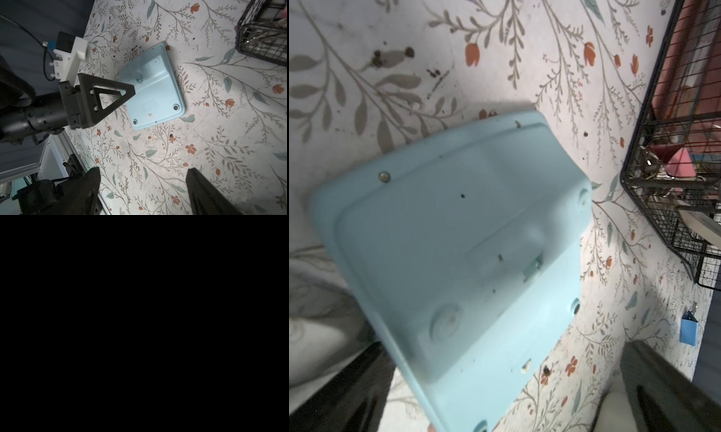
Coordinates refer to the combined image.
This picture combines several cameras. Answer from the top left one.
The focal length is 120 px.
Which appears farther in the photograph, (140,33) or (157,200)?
(140,33)

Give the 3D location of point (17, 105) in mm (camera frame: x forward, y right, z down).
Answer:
(165, -172, -2)

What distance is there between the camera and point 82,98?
0.15 metres

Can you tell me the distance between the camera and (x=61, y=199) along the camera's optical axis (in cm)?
6.6

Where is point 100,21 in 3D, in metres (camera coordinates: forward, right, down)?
(0.354, -0.126, -0.239)

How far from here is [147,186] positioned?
0.852 ft

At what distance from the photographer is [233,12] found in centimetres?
17.8

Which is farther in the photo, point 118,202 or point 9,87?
point 118,202

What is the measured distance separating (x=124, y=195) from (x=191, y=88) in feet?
0.91

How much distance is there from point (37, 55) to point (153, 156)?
45.7 centimetres

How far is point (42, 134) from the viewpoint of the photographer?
0.19 m

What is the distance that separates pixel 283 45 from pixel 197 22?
11.9cm

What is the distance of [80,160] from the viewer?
1.335 feet

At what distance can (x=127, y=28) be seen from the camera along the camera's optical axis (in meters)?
0.30

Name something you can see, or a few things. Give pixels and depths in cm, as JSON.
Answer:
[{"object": "calculator", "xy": [154, 88], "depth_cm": 23.1}]

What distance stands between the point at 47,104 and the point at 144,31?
0.23 meters

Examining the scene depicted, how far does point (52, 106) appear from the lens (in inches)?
6.98

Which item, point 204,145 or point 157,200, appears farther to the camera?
point 157,200
